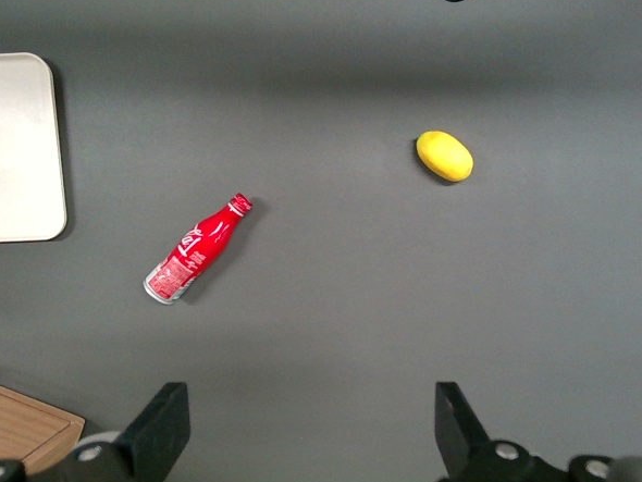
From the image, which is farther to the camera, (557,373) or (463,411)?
(557,373)

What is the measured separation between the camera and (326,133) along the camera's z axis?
577mm

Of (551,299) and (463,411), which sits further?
(551,299)

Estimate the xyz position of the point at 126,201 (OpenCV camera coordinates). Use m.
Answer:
(-0.261, -0.053, 0.593)

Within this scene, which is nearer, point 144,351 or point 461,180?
point 461,180

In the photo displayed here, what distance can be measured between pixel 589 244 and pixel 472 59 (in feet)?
0.976

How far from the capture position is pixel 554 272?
0.591 meters

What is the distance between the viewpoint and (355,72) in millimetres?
569

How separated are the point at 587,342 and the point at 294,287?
1.385ft

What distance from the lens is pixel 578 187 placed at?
576 mm

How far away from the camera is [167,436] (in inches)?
4.99

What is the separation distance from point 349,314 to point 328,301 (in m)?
0.036

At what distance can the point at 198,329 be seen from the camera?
2.005 ft

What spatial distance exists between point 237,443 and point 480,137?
55.2cm

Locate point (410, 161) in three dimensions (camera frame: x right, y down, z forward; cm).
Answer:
(12.1, -10.7, 57.8)

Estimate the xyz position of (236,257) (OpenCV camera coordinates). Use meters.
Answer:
(-0.116, 0.023, 0.597)

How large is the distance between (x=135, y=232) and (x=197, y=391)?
24.3 cm

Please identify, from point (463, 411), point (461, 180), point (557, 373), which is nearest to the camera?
point (463, 411)

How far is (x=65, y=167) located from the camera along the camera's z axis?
590 mm

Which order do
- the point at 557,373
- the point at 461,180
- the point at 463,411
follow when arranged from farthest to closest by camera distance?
the point at 557,373 → the point at 461,180 → the point at 463,411

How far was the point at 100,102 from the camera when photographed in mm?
583

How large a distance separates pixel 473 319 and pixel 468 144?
243 millimetres

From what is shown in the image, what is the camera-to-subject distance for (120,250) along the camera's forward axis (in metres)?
0.600
